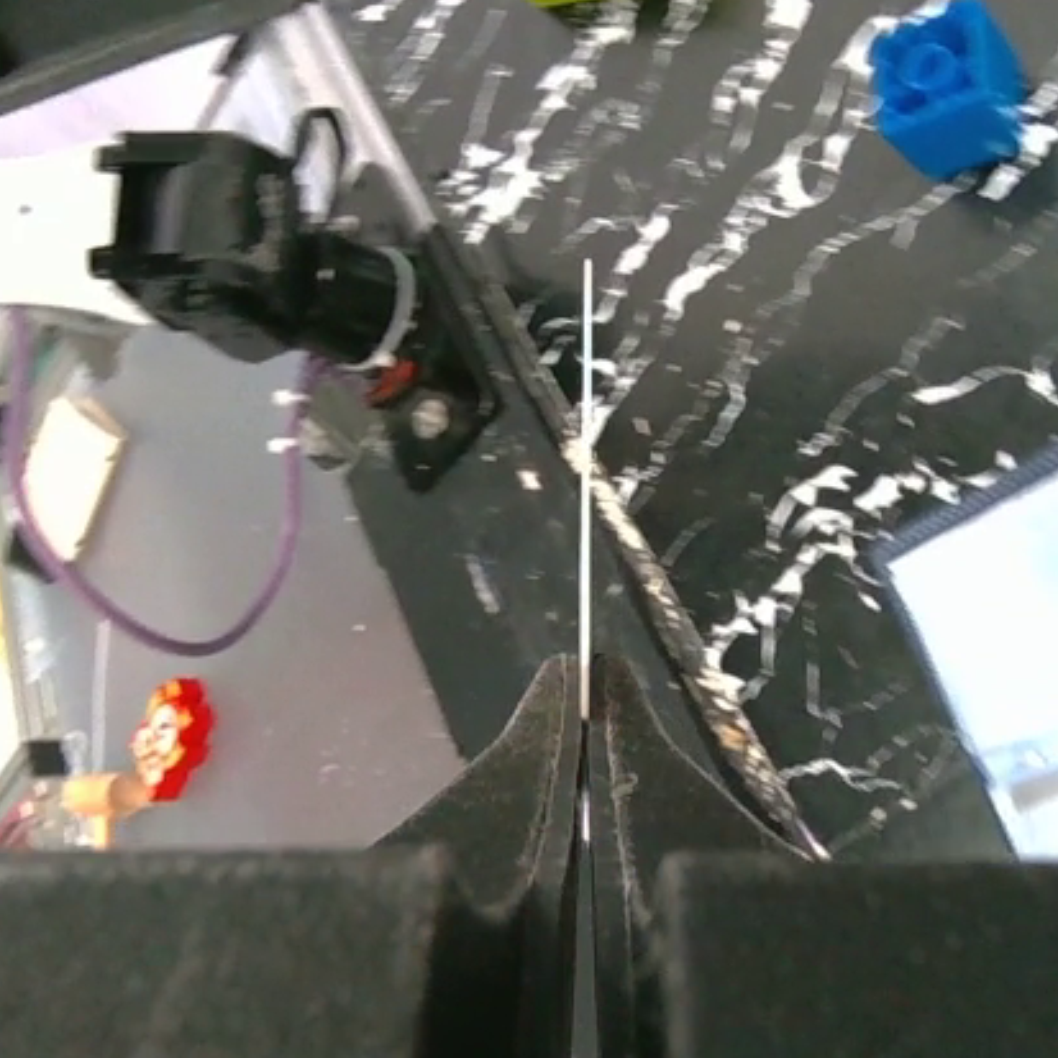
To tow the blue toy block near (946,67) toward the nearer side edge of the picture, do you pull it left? no
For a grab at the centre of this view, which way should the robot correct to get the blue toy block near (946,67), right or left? right
